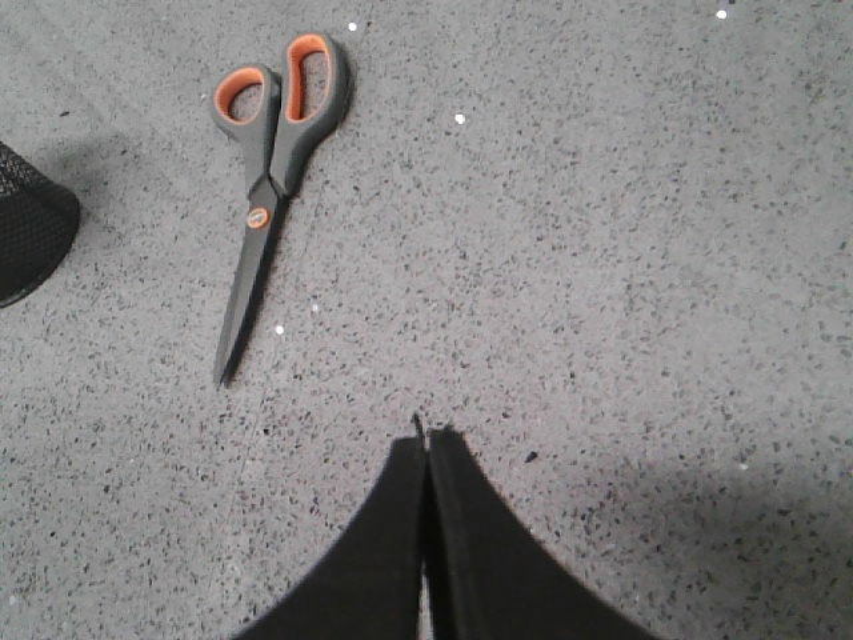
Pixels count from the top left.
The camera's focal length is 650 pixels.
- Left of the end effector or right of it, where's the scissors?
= left
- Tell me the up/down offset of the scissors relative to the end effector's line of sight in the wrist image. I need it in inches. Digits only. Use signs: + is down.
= -1.4
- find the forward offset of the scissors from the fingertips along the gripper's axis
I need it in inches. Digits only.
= 9.2
